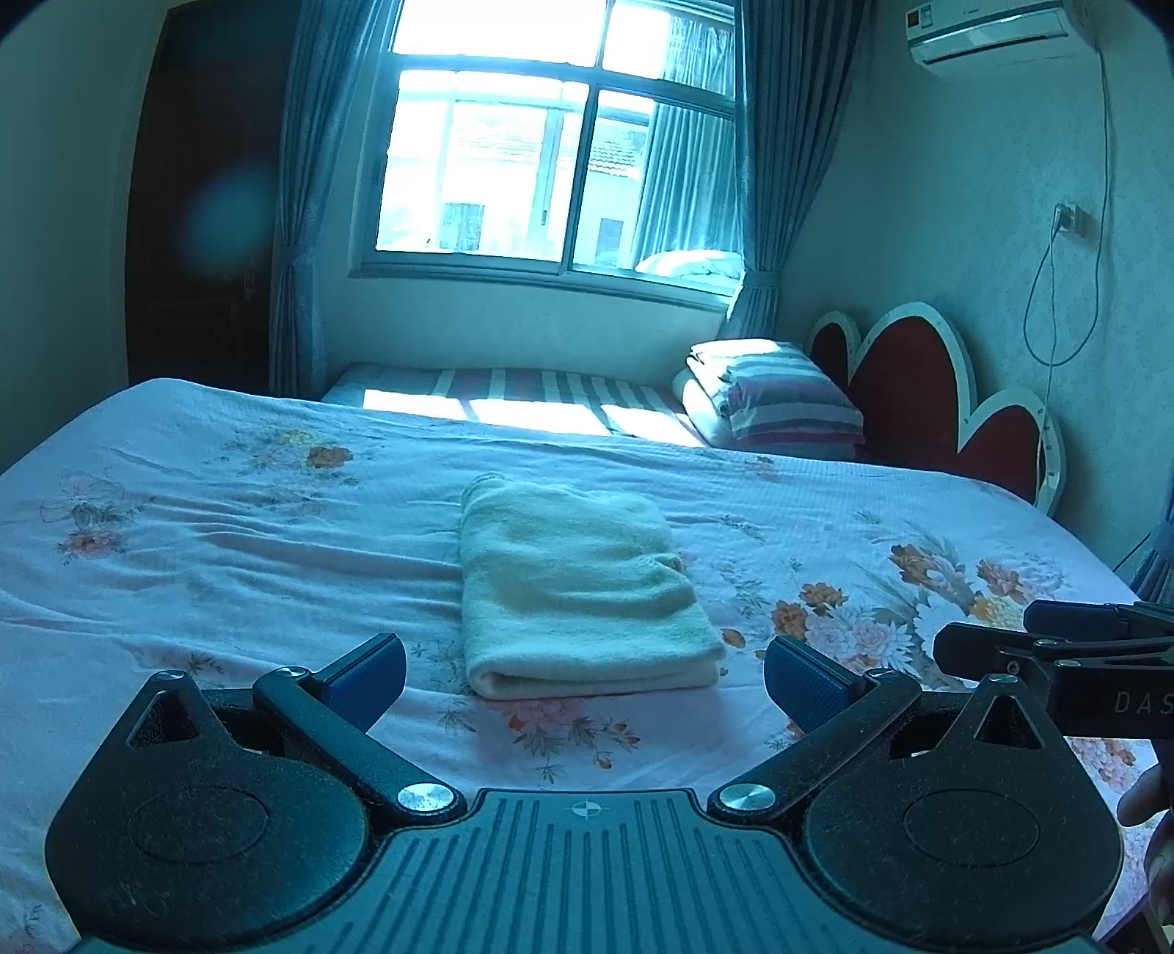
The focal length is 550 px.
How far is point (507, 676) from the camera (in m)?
0.355
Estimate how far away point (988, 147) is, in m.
1.123
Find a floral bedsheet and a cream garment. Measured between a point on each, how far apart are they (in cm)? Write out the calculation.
Floral bedsheet: pixel (219, 557), depth: about 41.7 cm
Cream garment: pixel (579, 587), depth: about 43.2 cm
Difference in the image plane: about 32.8 cm
Depth difference = 43.2 - 41.7 = 1.5 cm
Total distance = sqrt(difference in the image plane^2 + depth difference^2) = sqrt(32.8^2 + 1.5^2) = 32.8 cm
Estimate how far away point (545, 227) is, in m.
2.072
